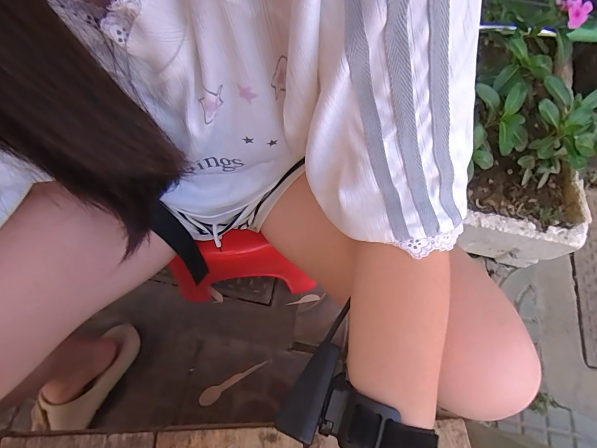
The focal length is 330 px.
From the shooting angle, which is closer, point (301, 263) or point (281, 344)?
point (301, 263)

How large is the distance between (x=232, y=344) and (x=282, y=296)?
0.148m

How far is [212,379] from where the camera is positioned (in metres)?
0.680

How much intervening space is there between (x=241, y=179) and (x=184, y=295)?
1.450 feet

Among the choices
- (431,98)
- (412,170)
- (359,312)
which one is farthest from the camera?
(359,312)

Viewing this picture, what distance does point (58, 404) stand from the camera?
1.902 feet

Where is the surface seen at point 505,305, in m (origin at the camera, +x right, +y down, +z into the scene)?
(0.171, 0.068, 0.272)

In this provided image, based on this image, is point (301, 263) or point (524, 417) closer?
point (301, 263)

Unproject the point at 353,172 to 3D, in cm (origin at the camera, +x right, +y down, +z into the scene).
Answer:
(3.7, -3.5, 22.4)

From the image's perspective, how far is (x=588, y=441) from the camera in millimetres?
665

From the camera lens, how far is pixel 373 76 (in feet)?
0.565

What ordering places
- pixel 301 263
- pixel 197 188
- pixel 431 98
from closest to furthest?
pixel 431 98
pixel 197 188
pixel 301 263

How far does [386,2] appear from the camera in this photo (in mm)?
136

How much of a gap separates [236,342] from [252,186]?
0.459 m

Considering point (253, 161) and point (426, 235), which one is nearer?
point (426, 235)

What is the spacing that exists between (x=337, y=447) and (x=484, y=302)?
18.9cm

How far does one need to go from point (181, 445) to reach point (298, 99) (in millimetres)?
313

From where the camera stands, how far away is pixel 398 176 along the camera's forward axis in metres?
0.212

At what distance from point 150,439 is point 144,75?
1.011ft

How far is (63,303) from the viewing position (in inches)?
13.51

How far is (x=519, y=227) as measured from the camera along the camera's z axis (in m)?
0.634

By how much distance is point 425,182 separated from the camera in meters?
0.213

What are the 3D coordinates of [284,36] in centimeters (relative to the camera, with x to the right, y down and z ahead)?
(-0.8, -11.5, 20.3)
